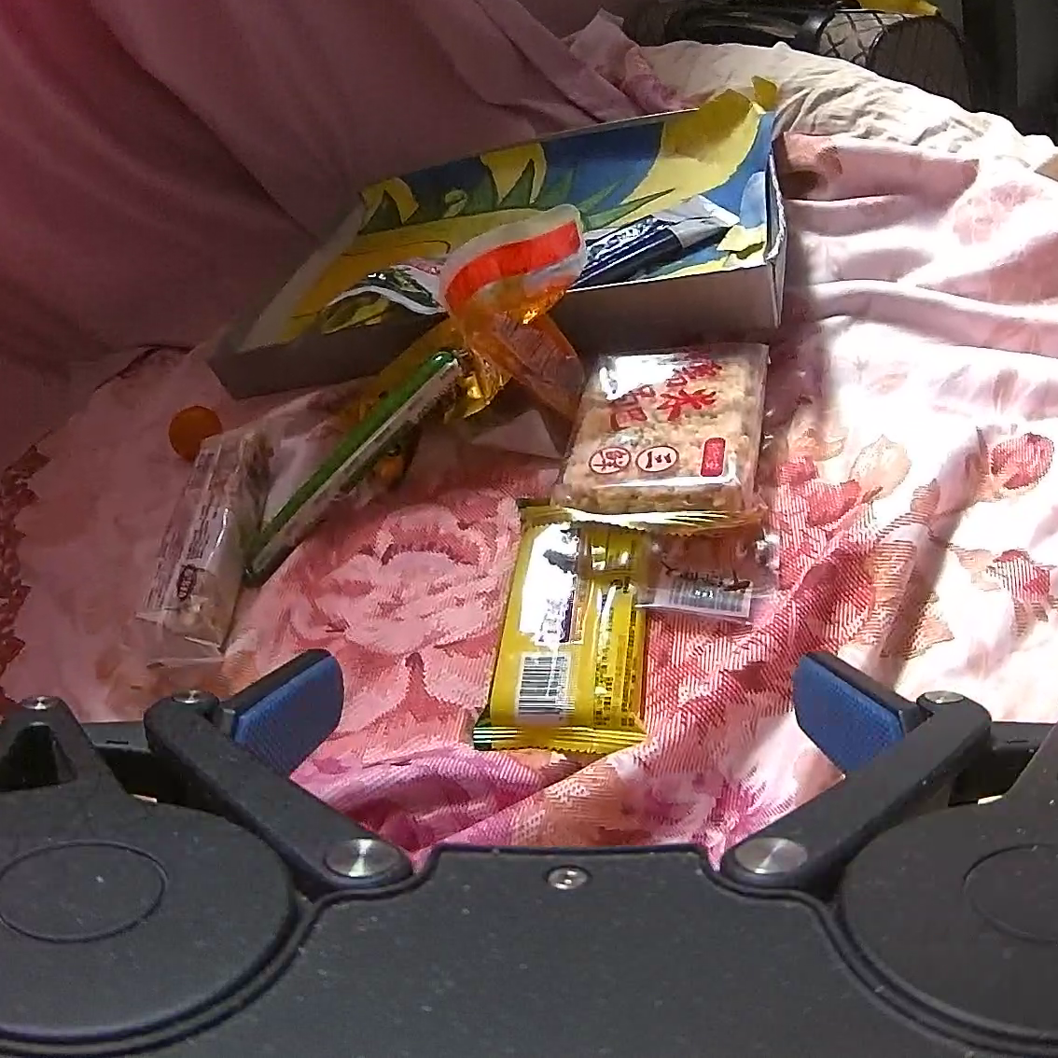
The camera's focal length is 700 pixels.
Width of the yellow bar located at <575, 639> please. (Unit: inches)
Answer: approximately 2.1in
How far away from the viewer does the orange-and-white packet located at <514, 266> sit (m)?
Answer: approximately 0.280m
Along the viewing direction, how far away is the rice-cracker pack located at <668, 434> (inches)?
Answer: approximately 11.0in
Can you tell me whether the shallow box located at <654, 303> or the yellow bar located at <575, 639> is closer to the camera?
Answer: the yellow bar
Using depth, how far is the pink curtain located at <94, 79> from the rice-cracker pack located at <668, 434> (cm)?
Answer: approximately 59.9cm
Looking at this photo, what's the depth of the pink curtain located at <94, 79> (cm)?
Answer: approximately 43.7cm
